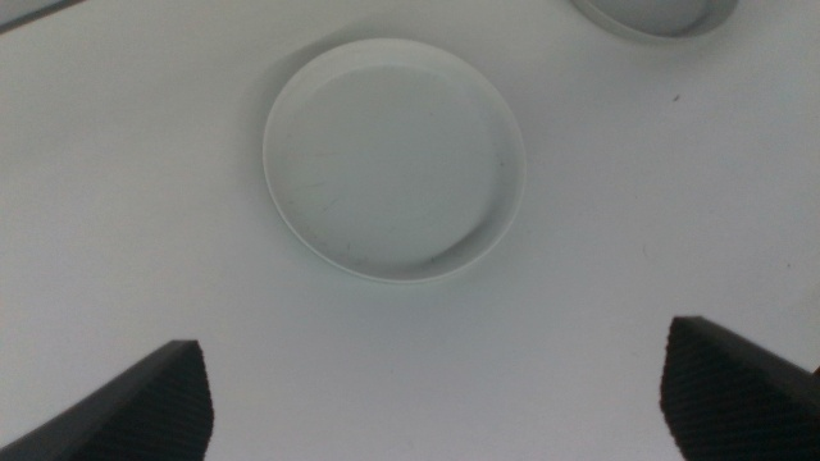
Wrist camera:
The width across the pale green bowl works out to 188 millimetres.
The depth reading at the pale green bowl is 423 millimetres.
